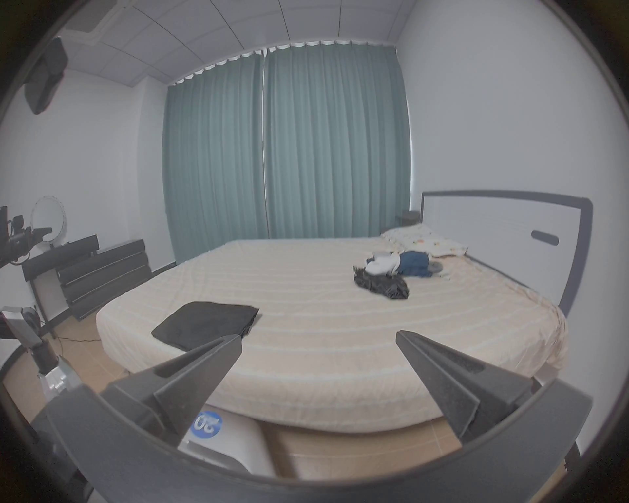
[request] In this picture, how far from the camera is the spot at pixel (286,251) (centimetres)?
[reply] Approximately 127.7 centimetres
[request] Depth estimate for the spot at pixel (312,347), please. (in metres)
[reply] Approximately 0.403 metres
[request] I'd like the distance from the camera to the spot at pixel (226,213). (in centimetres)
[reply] Approximately 198.3 centimetres
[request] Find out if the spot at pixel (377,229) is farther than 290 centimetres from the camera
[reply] No
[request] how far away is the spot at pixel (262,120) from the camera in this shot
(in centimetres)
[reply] Approximately 161.4 centimetres
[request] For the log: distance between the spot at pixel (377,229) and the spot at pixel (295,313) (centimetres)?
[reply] Approximately 170.1 centimetres
